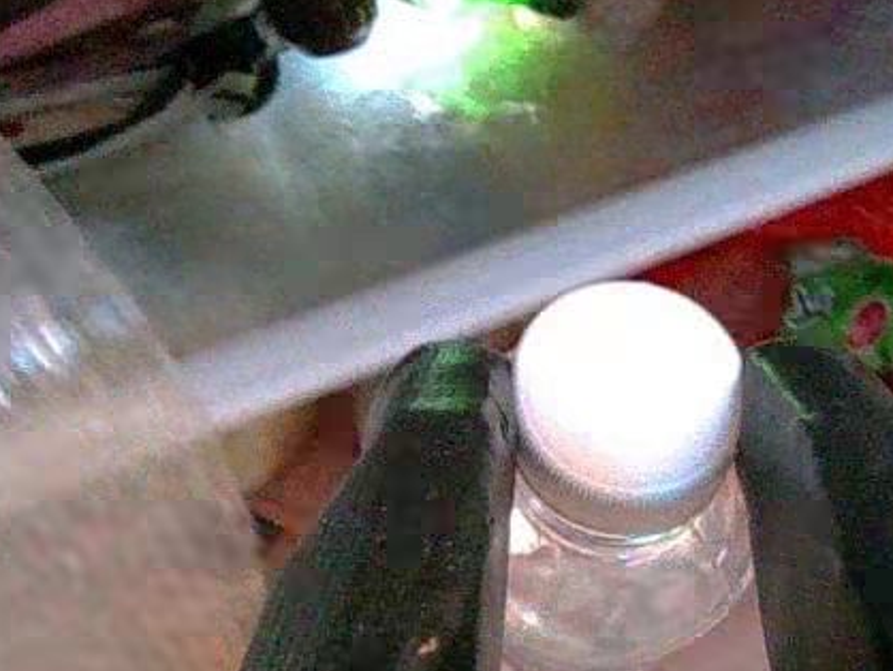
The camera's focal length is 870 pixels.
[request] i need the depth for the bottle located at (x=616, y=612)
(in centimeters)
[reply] Somewhere near 11.5 centimeters.
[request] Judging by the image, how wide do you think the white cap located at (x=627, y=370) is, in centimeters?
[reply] Around 2.3 centimeters, I'd say.
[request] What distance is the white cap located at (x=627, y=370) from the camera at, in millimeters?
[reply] 93 millimeters from the camera.
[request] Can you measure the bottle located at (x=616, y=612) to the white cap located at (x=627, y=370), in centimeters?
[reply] Approximately 4.0 centimeters.
